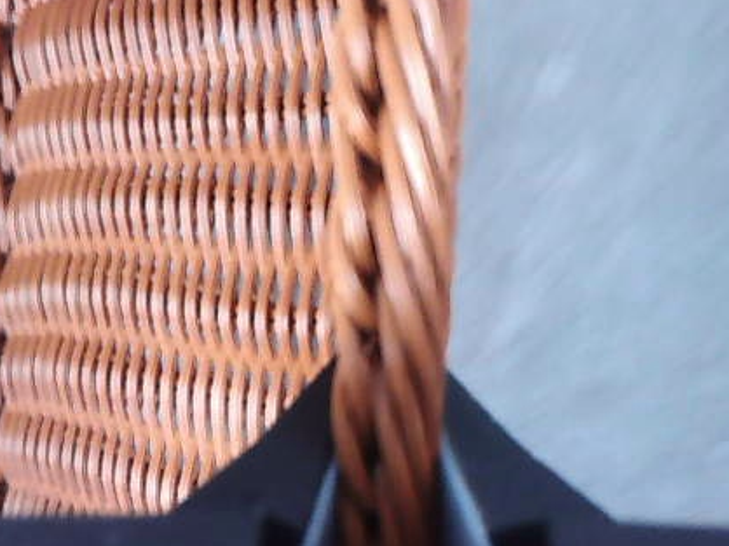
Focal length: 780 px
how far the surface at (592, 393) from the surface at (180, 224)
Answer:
14.3 cm.
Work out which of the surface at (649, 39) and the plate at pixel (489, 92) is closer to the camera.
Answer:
Plate not found.
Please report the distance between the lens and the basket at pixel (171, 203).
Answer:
21.1 cm.
